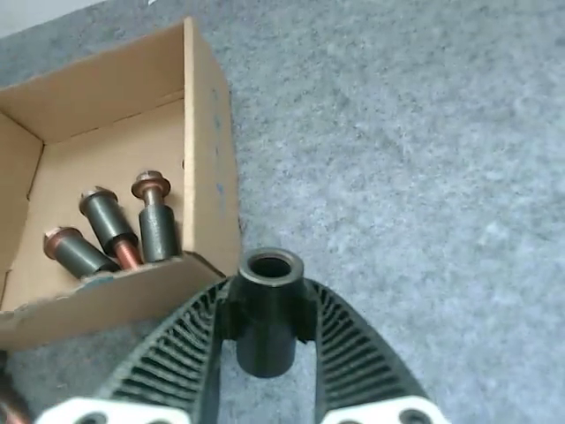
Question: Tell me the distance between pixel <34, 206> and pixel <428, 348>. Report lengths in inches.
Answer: Approx. 9.9 inches.

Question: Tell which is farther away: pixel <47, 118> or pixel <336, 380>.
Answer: Pixel <47, 118>.

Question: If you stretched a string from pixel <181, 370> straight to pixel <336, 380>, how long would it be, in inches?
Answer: Approx. 1.3 inches.

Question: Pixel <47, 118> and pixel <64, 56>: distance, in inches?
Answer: Approx. 4.7 inches.

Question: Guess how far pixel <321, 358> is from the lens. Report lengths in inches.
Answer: Approx. 3.6 inches.

